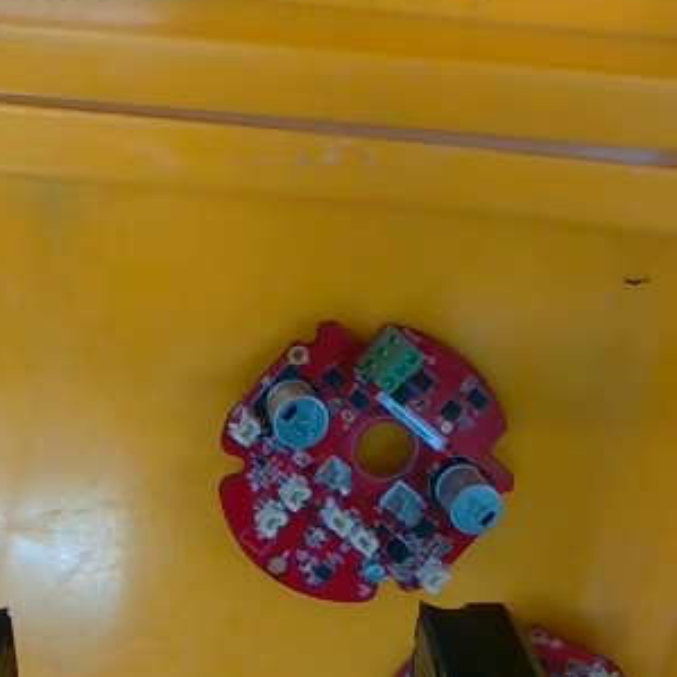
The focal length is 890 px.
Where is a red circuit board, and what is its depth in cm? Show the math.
Location: (320, 521)
Edges: (273, 575), (454, 352)
Apparent size = sqrt((454 - 273)**2 + (575 - 352)**2) = 287 px
Real size ~ 9.0 cm
Distance = focal length * real size / apparent size = 890 * 9.0 / 287 = 27.9 cm
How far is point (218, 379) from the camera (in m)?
0.277
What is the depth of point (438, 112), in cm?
18.8
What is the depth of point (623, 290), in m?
0.270
